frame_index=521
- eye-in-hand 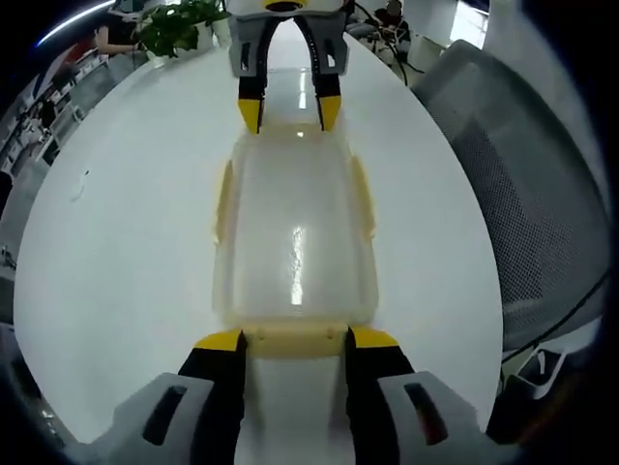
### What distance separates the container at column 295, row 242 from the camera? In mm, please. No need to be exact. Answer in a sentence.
The distance from the camera to the container at column 295, row 242 comes out to 146 millimetres.

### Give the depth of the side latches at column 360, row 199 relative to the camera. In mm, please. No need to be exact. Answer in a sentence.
In this image, the depth of the side latches at column 360, row 199 is roughly 161 millimetres.

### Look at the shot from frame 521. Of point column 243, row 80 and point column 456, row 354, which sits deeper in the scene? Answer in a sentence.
Out of point column 243, row 80 and point column 456, row 354, the one further from the camera is point column 243, row 80.

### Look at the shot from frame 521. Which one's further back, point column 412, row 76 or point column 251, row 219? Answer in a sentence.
Of point column 412, row 76 and point column 251, row 219, the more remote from the camera is point column 412, row 76.

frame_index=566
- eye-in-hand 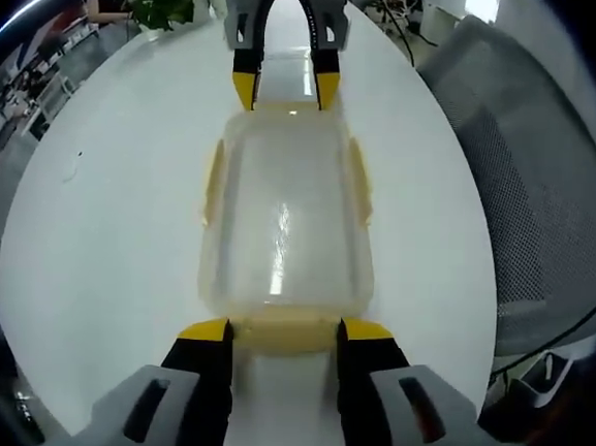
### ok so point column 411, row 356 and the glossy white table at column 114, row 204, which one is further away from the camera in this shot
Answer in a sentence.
Of point column 411, row 356 and the glossy white table at column 114, row 204, the one farther from the camera is the glossy white table at column 114, row 204.

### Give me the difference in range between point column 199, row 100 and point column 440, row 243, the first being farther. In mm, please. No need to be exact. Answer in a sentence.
The additional distance from the camera to point column 199, row 100, beyond point column 440, row 243, is 86 millimetres.

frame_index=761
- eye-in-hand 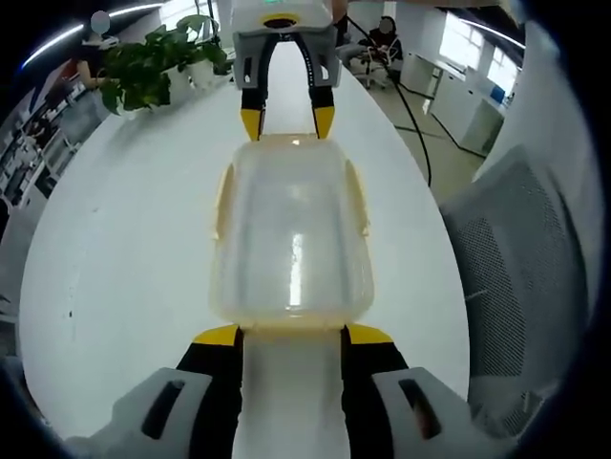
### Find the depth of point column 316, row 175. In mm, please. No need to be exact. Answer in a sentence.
Along the camera's viewing axis, point column 316, row 175 is 227 millimetres out.

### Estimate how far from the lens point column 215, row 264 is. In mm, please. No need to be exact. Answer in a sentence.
The camera is separated from point column 215, row 264 by 192 millimetres.

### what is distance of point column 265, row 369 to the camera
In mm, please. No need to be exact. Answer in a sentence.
From the lens, point column 265, row 369 is about 151 millimetres away.

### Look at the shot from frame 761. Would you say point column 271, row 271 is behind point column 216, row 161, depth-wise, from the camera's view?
No.

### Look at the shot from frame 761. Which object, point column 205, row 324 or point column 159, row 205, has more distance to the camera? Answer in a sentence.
Measured from the camera, the farther of point column 205, row 324 and point column 159, row 205 is point column 159, row 205.

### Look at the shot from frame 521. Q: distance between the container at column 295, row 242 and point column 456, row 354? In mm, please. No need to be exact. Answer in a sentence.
The container at column 295, row 242 and point column 456, row 354 sit about 159 millimetres from each other.

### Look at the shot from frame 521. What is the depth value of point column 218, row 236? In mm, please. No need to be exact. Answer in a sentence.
The depth of point column 218, row 236 is 146 millimetres.

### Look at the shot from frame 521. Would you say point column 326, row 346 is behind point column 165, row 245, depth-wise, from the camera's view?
No.

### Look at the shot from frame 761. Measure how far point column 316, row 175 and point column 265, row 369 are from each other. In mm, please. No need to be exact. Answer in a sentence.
Taking depth into account, point column 316, row 175 and point column 265, row 369 are 210 millimetres apart.

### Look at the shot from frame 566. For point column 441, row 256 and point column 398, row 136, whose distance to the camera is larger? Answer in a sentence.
In terms of distance to the camera, between point column 441, row 256 and point column 398, row 136 the larger belongs to point column 398, row 136.

